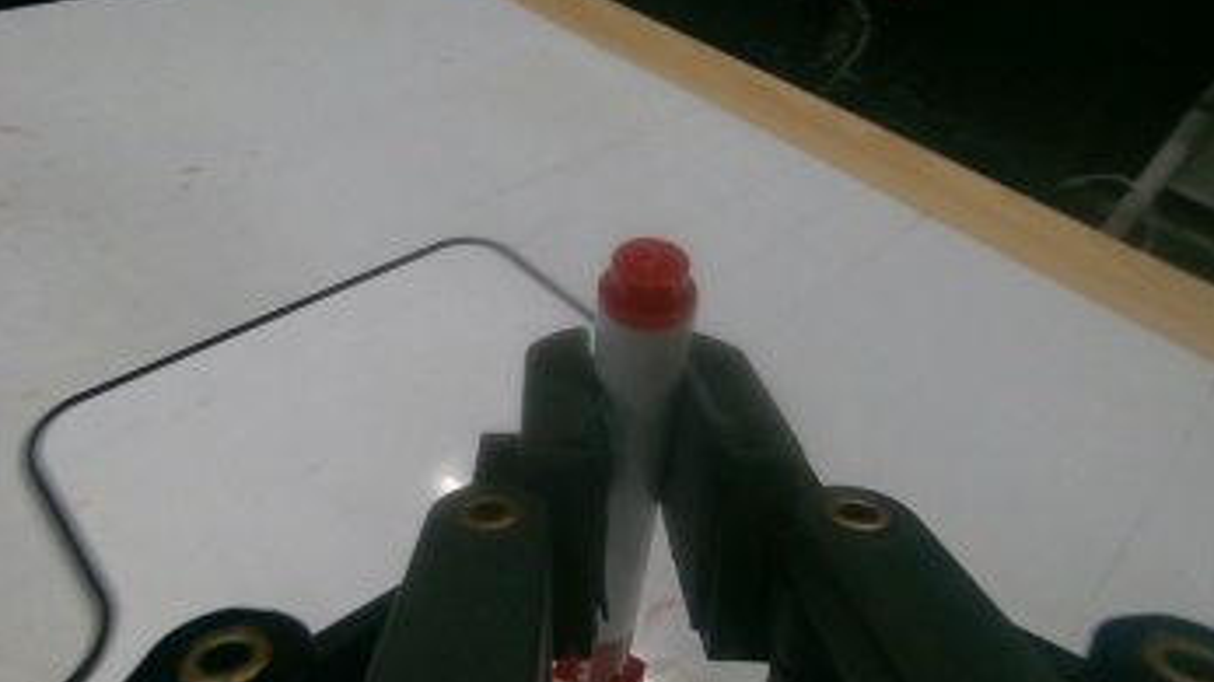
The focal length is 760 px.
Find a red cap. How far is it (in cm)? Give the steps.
Location: (645, 285)
Edges: (600, 283), (694, 283)
Span in the image = 694 - 600 = 94 px
Real span ≈ 1.1 cm
Depth = focal length × real span / span in the image = 760 × 1.1 / 94 = 8.9 cm
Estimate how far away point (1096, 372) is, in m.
0.267
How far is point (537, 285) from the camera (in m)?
0.267
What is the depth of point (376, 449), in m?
0.209
